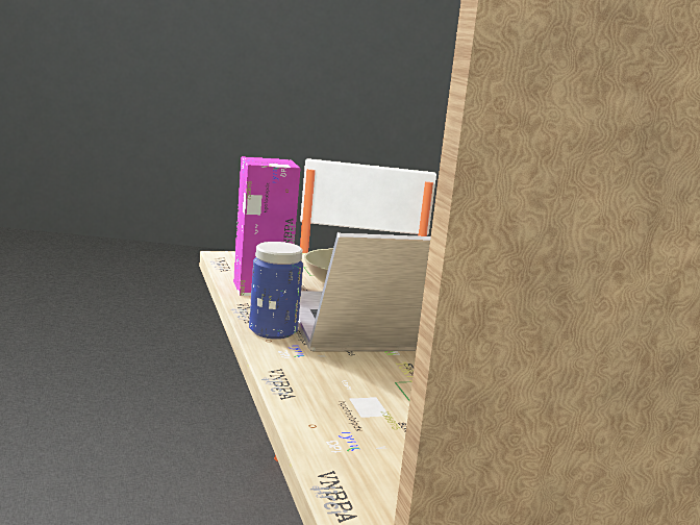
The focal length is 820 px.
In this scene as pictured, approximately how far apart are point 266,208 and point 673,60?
0.825 m

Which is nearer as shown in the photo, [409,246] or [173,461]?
[409,246]

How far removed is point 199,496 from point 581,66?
2048mm

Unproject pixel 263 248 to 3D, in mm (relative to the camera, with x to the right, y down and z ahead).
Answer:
(-111, -18, 1052)

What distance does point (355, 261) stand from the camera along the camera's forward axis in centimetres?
93.8

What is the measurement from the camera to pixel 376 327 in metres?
1.029

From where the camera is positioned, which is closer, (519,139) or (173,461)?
(519,139)

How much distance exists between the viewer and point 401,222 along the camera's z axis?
8.714 ft

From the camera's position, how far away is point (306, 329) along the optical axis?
108.2 centimetres

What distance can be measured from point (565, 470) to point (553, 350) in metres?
0.081

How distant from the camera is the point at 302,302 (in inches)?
46.67

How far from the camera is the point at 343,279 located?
956 millimetres

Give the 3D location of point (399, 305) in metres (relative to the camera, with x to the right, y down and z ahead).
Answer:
(0.061, 0.053, 1.006)

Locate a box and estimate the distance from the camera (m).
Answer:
[264,211], 1.196 m

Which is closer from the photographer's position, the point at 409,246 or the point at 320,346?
the point at 409,246

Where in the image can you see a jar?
(276, 290)

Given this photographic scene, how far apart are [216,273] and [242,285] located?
0.115 meters

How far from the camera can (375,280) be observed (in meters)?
0.966

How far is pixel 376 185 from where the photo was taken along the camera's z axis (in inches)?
103.37
